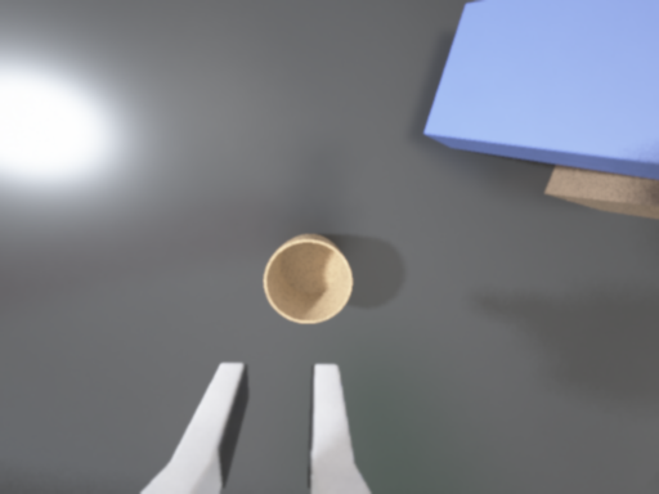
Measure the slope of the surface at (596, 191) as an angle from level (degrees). 90°
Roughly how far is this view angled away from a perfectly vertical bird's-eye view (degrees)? 13°
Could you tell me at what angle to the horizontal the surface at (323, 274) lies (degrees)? 0°
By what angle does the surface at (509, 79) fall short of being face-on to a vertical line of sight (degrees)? 51°
